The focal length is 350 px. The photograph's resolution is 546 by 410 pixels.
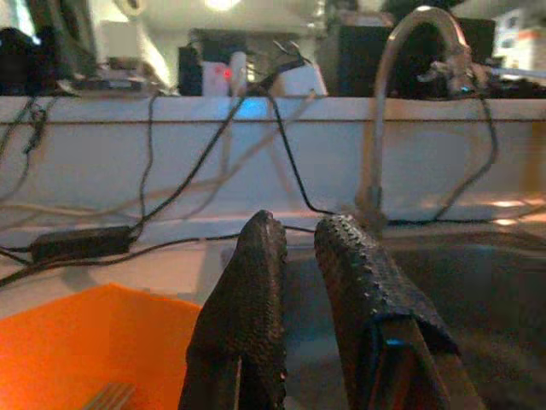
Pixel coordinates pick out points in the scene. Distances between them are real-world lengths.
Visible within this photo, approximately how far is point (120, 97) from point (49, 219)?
0.214m

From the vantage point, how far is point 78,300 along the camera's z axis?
0.253 meters

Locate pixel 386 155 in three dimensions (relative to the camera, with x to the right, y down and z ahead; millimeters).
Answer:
(191, -88, 591)

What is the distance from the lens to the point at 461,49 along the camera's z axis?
356 mm

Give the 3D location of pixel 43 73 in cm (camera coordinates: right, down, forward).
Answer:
(-34.8, -20.1, 51.7)

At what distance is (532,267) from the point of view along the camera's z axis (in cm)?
50.6

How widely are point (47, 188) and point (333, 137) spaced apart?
1.450ft

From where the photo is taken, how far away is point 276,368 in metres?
0.061

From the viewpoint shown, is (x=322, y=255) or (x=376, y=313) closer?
(x=376, y=313)

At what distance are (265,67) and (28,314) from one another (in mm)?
468

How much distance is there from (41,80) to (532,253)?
2.553ft

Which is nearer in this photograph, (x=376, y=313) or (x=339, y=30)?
(x=376, y=313)

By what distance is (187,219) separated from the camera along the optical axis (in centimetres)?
56.5

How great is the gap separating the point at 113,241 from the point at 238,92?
289 mm

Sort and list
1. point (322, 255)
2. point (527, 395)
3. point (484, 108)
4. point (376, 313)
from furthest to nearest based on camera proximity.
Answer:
point (484, 108)
point (527, 395)
point (322, 255)
point (376, 313)

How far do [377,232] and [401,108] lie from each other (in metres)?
0.207

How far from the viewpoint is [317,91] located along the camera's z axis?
0.519m

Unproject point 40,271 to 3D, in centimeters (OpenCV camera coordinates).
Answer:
(-30.4, 8.3, 44.8)

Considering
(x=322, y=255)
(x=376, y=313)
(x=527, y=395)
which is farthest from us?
(x=527, y=395)

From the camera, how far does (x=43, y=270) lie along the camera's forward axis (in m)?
0.451

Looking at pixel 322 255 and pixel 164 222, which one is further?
pixel 164 222

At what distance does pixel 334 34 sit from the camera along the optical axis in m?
0.639

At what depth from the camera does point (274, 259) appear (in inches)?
3.15
